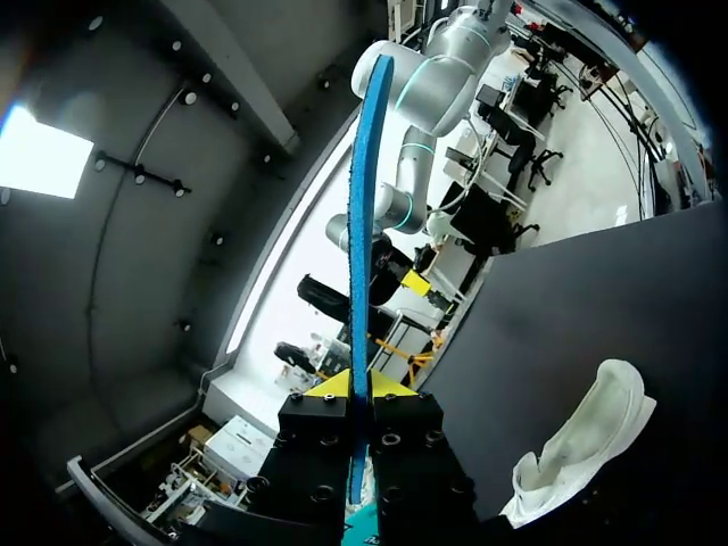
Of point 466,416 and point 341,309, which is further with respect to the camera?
point 341,309

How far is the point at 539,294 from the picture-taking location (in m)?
0.471

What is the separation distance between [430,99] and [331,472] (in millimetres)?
382

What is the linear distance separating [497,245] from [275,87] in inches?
122.38

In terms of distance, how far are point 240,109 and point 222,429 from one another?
151.41 inches

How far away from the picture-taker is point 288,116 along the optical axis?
8.855ft

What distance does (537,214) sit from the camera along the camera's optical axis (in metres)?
2.002

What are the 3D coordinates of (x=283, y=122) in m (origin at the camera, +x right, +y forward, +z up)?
(-0.923, 2.350, 1.896)

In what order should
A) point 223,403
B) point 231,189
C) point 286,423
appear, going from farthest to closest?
point 223,403
point 231,189
point 286,423

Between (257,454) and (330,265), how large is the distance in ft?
9.267

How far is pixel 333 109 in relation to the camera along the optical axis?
294.2 centimetres

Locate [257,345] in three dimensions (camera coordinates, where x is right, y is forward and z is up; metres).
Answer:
(-1.623, 3.463, -1.044)

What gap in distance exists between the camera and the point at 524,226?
7.253 feet

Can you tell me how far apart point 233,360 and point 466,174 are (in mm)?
4604

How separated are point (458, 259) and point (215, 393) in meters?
4.100

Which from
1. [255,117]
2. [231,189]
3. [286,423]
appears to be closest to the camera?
[286,423]

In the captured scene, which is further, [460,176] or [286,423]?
[460,176]

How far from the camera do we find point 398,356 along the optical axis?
3.162 m

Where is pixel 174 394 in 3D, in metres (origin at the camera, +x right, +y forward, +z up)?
(-2.677, 2.393, -1.658)

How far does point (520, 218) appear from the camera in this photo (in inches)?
94.82

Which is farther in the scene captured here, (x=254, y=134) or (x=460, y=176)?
(x=460, y=176)

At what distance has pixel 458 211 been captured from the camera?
1.853 m

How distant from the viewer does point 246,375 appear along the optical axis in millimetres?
3492
